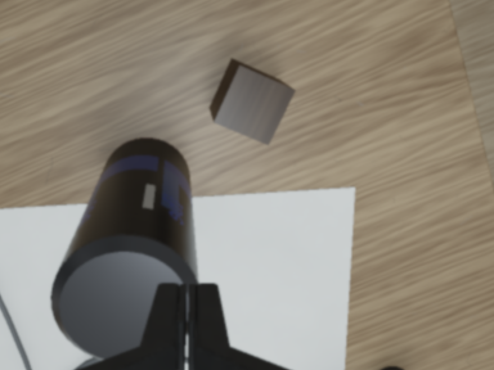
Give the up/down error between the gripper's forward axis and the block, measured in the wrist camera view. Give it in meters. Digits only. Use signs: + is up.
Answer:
0.031
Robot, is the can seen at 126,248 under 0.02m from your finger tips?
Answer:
No.
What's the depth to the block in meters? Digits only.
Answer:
0.244
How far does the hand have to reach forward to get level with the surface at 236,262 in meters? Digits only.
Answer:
0.165
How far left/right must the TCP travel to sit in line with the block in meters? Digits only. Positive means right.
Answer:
0.029
